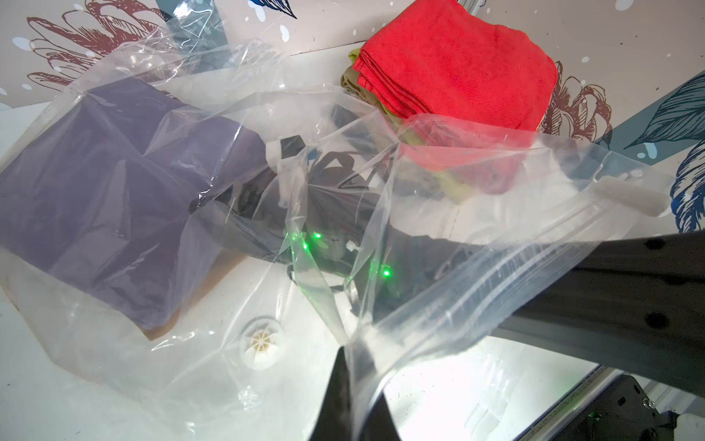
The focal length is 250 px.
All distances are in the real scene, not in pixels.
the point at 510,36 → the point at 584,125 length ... 26.6 centimeters
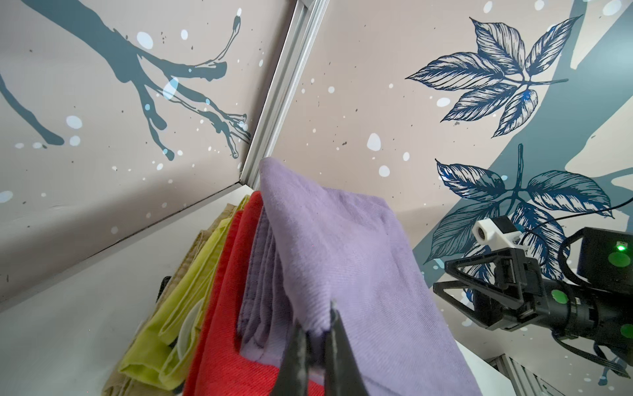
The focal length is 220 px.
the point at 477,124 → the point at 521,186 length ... 13.3 centimeters
